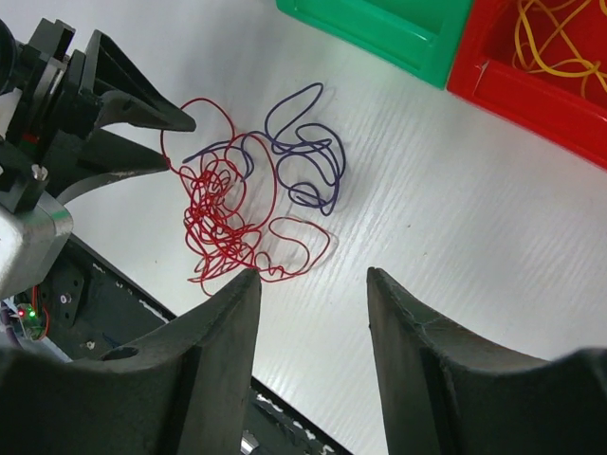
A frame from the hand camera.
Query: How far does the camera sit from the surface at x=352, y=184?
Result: 283 mm
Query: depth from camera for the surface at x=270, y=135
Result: 308 mm
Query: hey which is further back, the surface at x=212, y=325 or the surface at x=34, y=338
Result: The surface at x=34, y=338
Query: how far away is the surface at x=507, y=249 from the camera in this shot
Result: 243 mm
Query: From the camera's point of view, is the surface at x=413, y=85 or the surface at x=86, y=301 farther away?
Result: The surface at x=86, y=301
